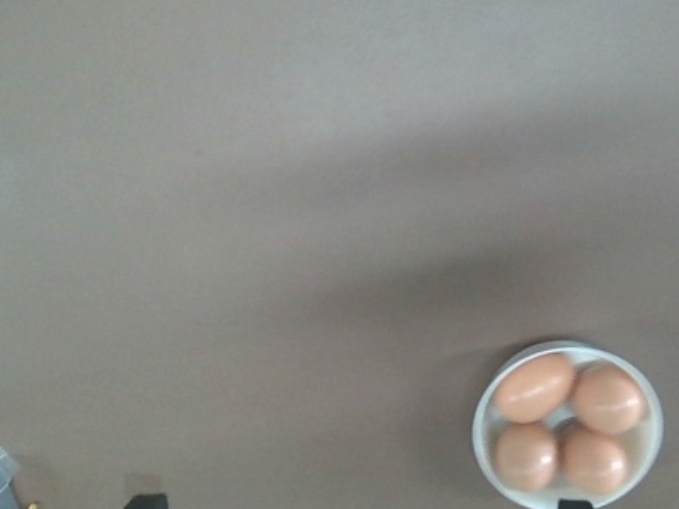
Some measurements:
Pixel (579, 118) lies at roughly 40.7 centimeters from the camera.
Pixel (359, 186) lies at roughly 44.0 centimeters from the camera.
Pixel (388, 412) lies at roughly 47.3 centimeters from the camera.
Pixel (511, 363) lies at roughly 42.3 centimeters from the camera.
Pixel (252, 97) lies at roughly 43.8 centimeters from the camera.
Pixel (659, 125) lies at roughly 40.0 centimeters from the camera.
